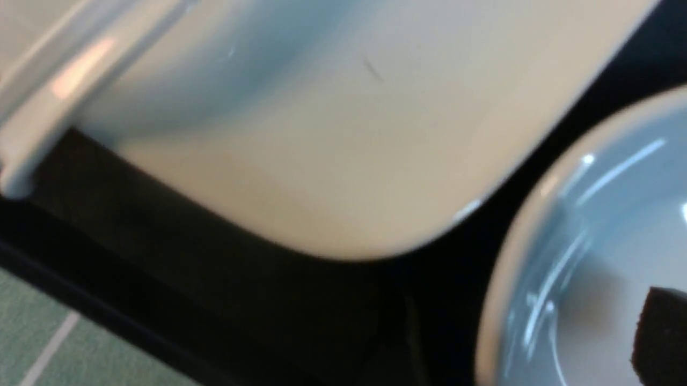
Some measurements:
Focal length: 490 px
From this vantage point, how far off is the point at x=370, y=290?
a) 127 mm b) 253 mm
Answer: a
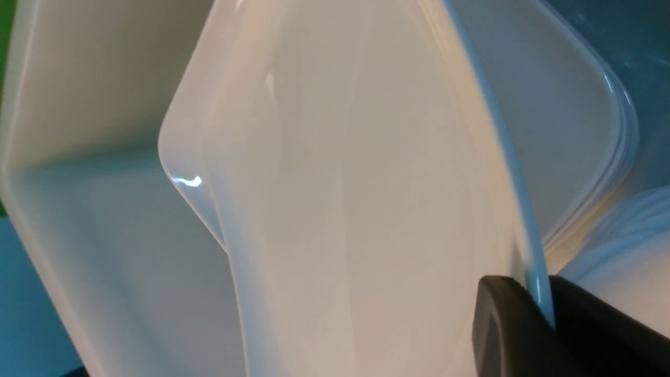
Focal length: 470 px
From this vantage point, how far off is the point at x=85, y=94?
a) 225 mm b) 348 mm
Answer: b
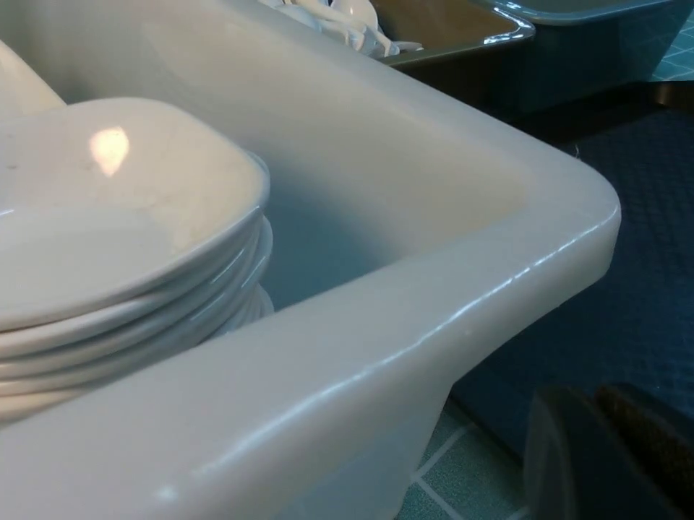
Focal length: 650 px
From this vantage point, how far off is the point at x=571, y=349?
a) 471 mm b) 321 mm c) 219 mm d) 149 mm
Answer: b
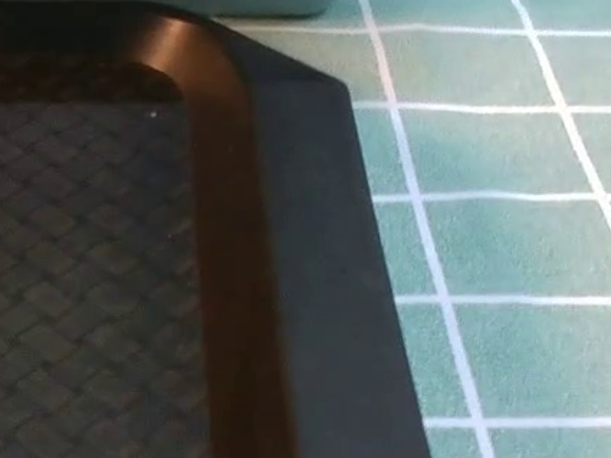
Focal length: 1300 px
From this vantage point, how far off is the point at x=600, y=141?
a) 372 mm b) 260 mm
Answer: a
